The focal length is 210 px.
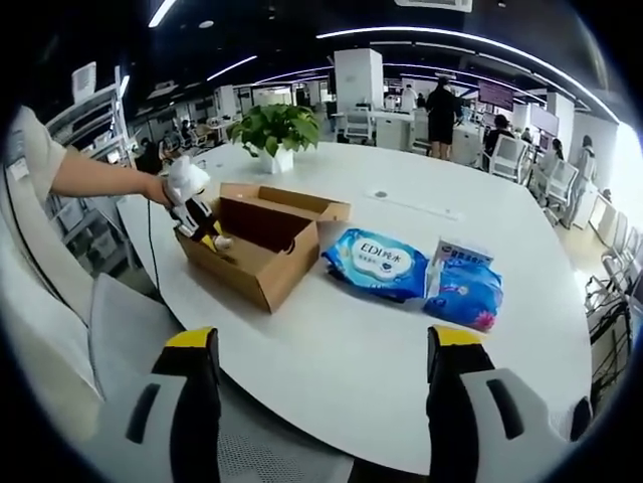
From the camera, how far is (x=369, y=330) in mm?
289

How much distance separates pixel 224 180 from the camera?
861mm

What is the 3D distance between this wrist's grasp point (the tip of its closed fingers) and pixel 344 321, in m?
0.195

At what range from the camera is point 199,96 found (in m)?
4.641

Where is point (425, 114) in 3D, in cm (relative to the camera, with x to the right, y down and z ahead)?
(146.8, -175.7, 237.7)

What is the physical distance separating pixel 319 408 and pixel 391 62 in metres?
7.248

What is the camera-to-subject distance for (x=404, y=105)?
4346mm

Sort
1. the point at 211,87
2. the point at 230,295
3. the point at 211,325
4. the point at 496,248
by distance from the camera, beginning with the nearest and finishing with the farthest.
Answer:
the point at 211,325, the point at 230,295, the point at 496,248, the point at 211,87

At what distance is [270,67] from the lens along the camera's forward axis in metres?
4.703

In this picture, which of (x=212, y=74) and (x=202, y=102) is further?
(x=202, y=102)

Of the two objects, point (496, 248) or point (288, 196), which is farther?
point (288, 196)

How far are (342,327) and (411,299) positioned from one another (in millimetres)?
127

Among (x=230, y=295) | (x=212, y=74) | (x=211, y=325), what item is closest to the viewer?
(x=211, y=325)

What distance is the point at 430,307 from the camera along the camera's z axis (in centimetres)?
29.2

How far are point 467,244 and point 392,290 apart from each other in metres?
0.179

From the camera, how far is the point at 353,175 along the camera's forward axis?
2.509 feet

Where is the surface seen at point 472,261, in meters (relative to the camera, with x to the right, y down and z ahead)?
(0.276, 0.043, 0.316)

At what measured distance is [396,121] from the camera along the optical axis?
262.6 cm

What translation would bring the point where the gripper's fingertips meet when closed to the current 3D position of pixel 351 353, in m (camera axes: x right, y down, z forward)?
(0.029, 0.107, 0.135)

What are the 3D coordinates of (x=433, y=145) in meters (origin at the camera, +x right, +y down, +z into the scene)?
(1.458, -1.210, 2.309)

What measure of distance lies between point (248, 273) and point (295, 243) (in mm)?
91

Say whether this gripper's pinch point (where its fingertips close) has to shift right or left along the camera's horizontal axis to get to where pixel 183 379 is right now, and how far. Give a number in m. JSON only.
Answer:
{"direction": "left", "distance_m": 0.066}

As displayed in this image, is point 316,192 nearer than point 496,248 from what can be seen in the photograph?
No

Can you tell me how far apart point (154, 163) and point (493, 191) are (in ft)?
10.816

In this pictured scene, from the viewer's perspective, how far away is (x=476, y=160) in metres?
2.142

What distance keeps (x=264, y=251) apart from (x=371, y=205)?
31.5 cm

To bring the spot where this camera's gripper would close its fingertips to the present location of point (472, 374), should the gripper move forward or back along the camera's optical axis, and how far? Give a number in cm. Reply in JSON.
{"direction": "back", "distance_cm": 7.4}
